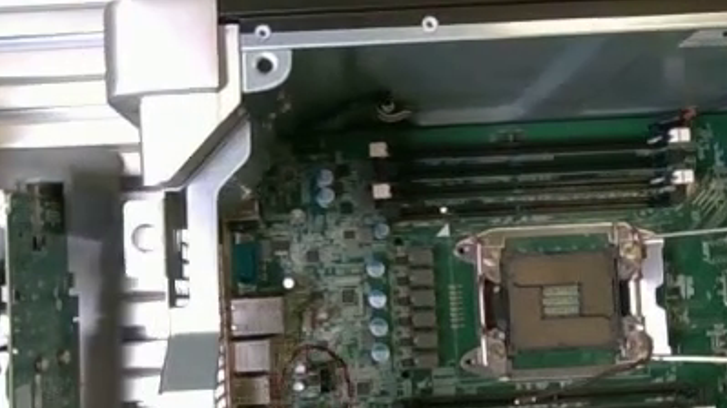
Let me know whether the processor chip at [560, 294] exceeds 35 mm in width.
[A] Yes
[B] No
[A] Yes
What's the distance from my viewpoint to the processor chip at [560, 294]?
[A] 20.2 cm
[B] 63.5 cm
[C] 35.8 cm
[C] 35.8 cm
